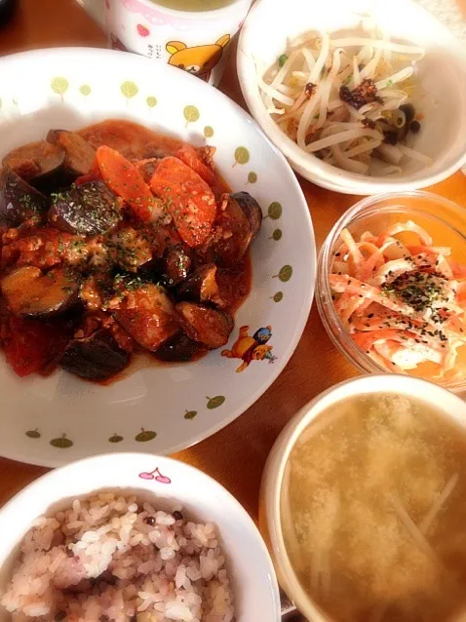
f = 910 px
Could you tell me how far apart the sliced carrot @ [185, 200] and the cooked eggplant piece @ [85, 209] really are in millimetres?
58 mm
how far away is the sliced carrot @ [185, 200] from the camera in this shot
Use millimetres.
502 mm
What depth does the camera see the cooked eggplant piece @ [85, 209] at in millimetres?
475 mm
Tell me how far it is between the point at [252, 223] and the point at [15, 167]. Use millimetres.
131 mm
What's the camera's distance to the point at [15, 167] in millimetres?
487 mm
Tell me the distance from the viewpoint to the point at [204, 280]. Use millimetres.
477 mm
Depth of the point at [294, 383] from the viewer in millimetres?
505 mm
